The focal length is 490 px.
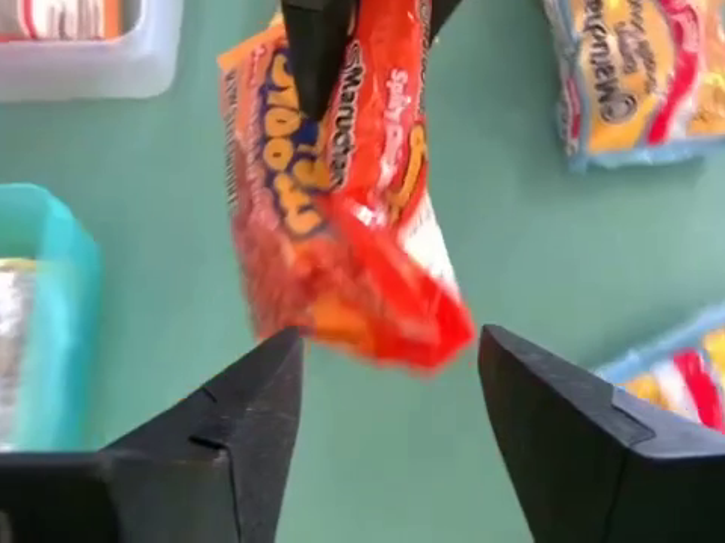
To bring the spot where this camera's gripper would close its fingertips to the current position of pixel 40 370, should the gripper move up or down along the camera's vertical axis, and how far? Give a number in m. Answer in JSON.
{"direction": "down", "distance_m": 0.034}

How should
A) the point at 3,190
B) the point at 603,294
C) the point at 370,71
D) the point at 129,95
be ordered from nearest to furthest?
the point at 370,71 < the point at 3,190 < the point at 603,294 < the point at 129,95

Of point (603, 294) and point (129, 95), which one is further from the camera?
point (129, 95)

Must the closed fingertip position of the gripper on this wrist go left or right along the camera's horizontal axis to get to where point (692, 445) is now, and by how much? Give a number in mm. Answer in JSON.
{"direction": "right", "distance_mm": 30}

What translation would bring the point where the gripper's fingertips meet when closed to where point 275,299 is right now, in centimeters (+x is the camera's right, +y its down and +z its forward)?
(-3.8, -1.0, 5.1)

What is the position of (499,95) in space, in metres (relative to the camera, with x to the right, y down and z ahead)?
(0.099, -0.127, 0.353)

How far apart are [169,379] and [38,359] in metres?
0.075

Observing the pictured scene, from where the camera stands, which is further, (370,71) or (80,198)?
(80,198)

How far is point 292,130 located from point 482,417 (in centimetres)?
21.0

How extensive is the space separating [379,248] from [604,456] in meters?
0.086

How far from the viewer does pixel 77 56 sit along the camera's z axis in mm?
319

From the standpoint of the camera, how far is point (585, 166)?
31.4cm

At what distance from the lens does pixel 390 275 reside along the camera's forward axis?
13.8cm

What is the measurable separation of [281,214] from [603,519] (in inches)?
4.87

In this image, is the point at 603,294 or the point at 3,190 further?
the point at 603,294

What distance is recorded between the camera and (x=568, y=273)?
0.315 meters

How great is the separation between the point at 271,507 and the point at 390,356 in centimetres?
7.0

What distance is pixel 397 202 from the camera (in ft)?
0.471

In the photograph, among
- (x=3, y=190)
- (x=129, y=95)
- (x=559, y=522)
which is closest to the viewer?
(x=559, y=522)

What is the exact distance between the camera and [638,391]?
0.870 ft

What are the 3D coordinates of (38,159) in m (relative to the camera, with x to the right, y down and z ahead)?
(-0.236, -0.082, 0.350)

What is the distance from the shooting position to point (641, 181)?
33.1 centimetres

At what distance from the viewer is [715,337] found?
274 mm

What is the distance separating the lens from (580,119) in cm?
30.8

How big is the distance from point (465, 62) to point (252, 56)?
0.771 ft

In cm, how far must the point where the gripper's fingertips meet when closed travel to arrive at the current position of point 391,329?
3.0

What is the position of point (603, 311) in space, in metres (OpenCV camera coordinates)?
(0.152, 0.025, 0.308)
